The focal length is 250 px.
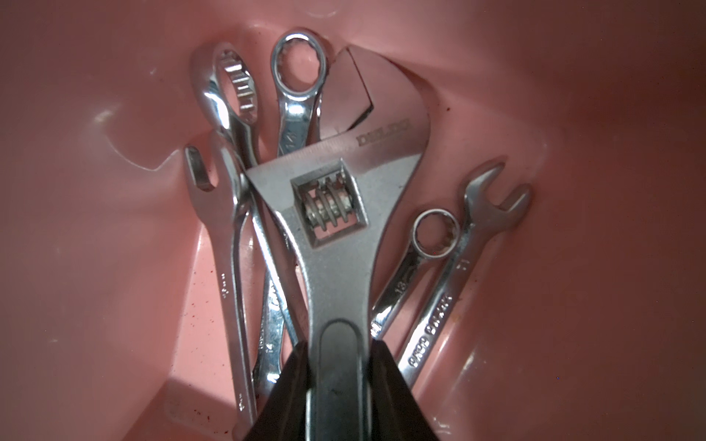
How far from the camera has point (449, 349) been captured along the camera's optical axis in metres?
0.124

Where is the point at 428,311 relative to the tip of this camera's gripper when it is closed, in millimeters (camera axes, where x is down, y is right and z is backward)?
(-10, 39, -21)

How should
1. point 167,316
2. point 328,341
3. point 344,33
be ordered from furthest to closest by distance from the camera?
point 167,316, point 344,33, point 328,341

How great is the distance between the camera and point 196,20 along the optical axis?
79 millimetres

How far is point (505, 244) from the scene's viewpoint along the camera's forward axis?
0.363 ft

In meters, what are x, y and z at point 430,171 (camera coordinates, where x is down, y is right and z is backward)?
(-0.018, 0.036, -0.105)

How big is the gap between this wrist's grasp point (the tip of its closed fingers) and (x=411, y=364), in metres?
0.046

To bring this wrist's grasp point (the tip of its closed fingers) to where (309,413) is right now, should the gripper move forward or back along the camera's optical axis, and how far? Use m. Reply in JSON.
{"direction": "back", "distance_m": 0.026}

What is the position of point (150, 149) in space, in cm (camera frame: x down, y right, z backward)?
(-2.1, -6.4, -8.2)

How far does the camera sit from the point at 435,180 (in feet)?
0.346

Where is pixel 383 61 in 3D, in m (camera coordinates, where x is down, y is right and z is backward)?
(-0.050, 0.013, -0.085)

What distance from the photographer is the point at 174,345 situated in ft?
0.434

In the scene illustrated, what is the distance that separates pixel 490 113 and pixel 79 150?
134 millimetres

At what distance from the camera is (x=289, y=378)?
74 mm

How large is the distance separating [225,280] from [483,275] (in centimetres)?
11.3

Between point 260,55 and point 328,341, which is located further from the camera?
point 260,55

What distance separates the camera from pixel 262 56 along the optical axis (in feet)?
0.321

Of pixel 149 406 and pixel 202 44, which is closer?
pixel 202 44

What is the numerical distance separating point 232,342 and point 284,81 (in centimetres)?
10.5

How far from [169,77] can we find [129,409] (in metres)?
0.139

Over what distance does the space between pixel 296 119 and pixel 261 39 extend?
0.101ft

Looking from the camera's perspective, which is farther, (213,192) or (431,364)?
(431,364)

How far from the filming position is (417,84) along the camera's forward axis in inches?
3.83

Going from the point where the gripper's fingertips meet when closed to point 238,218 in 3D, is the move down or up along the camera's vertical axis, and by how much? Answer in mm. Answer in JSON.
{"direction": "up", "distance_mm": 51}

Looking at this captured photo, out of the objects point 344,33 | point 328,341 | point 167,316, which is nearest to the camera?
point 328,341

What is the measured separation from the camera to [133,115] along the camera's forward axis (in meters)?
0.073

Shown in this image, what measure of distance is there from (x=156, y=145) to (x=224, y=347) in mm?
99
